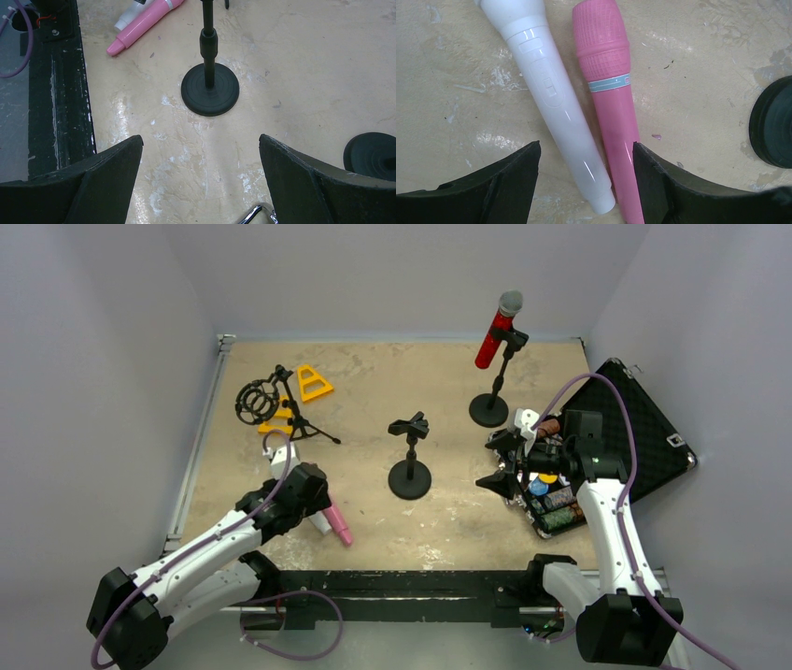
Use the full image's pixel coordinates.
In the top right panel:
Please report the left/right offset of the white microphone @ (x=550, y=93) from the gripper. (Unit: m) left 0.028m
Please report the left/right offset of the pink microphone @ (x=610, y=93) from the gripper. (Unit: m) right 0.019m
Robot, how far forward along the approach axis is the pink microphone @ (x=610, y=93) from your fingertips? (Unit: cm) about 4.0cm
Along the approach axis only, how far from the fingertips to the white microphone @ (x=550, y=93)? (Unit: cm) about 3.5cm
